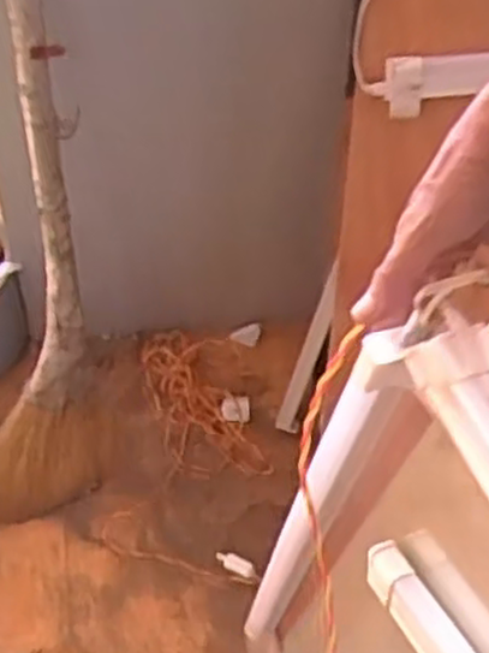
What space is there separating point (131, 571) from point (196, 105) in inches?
24.24

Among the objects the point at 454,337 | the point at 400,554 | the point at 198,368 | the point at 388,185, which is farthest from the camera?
the point at 198,368

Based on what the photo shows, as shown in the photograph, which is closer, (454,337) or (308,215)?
(454,337)

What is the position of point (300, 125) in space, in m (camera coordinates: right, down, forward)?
(0.078, -0.273, 1.315)

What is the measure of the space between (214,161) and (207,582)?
58.0 centimetres

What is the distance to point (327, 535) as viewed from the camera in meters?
0.754

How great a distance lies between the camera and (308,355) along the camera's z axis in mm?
1253

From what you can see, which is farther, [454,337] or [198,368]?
[198,368]

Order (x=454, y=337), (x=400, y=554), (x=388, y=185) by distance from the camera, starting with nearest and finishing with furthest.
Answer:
(x=454, y=337)
(x=400, y=554)
(x=388, y=185)

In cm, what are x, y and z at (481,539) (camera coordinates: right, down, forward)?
(16.3, 14.7, 62.2)

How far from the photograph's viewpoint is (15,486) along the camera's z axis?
3.880 ft

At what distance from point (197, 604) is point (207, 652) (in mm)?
64

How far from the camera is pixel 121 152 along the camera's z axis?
1.250 m

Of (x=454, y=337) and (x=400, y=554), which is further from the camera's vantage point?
(x=400, y=554)

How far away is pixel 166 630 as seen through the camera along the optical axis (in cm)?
116.3

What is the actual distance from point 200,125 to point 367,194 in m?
0.350

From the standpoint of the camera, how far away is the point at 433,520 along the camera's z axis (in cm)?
65.4

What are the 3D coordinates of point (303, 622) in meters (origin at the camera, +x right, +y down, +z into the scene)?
(0.062, 0.308, 0.931)

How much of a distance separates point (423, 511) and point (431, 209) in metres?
0.260

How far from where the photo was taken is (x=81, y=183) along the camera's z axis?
1255 mm

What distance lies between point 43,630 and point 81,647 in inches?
2.40

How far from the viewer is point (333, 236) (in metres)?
1.480

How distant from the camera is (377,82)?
0.908 meters
